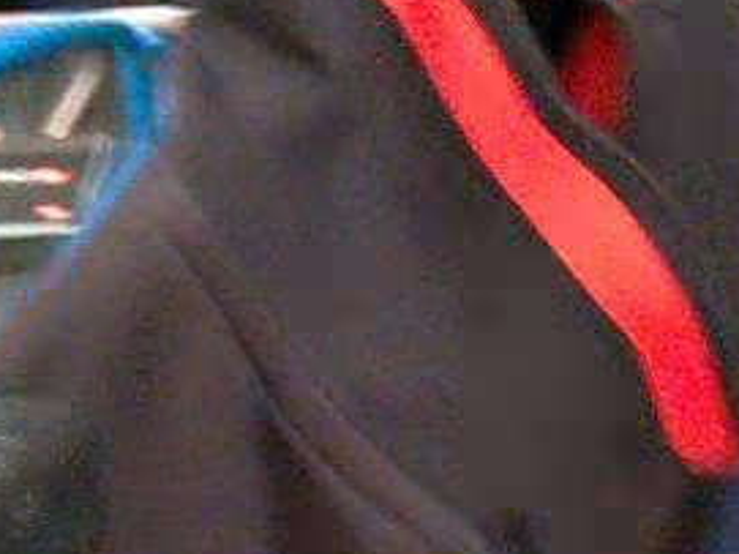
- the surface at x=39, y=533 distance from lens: 8.3 cm.
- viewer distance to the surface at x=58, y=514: 8.7 cm.
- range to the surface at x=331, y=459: 19.6 cm.
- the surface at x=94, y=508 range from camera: 9.8 cm.
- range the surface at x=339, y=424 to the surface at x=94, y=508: 9.9 cm.
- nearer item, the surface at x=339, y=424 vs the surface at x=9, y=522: The surface at x=9, y=522.
